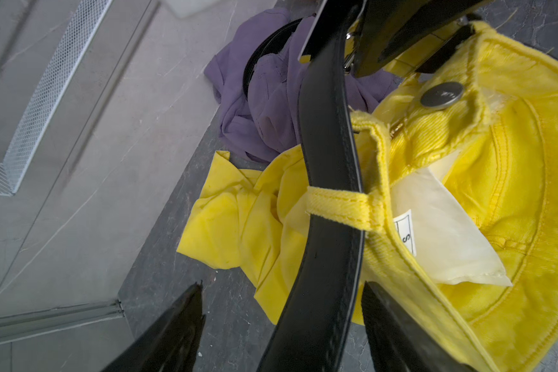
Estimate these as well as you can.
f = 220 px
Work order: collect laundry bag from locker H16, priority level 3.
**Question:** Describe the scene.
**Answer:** Yellow and purple clothing lies on a dark grey tiled floor, with a black belt threaded through a loop on a yellow garment. Pale grey panels or tiles are on the left, along with a light perforated strip. Dark gripper fingers show at the bottom edge.

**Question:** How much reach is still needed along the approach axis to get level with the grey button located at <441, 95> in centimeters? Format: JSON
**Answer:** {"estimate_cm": 4.3}

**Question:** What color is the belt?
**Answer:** The belt is black.

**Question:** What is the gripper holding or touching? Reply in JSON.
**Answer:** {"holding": null, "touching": "unclear", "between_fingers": "black belt"}

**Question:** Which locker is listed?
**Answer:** Locker H16

